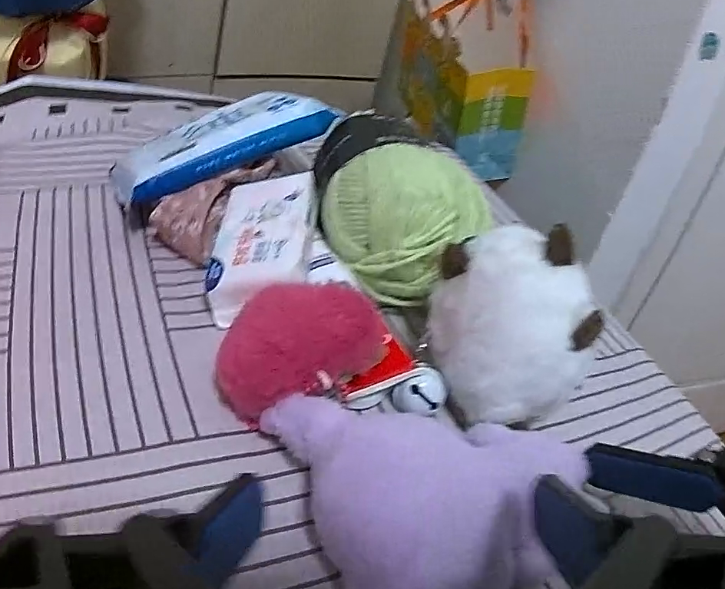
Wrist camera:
Looking at the green yarn ball near (402, 223) and the lilac plush toy near (418, 491), the camera sits closer to the lilac plush toy.
The actual distance between the green yarn ball near (402, 223) and the lilac plush toy near (418, 491) is close to one hundred thirty-six millimetres.
The range offset of the gift bag near (464, 100) beyond the pink plush near (295, 345) is five hundred six millimetres.
Looking through the camera, the striped bed near (80, 338) is about two hundred twenty-three millimetres away.
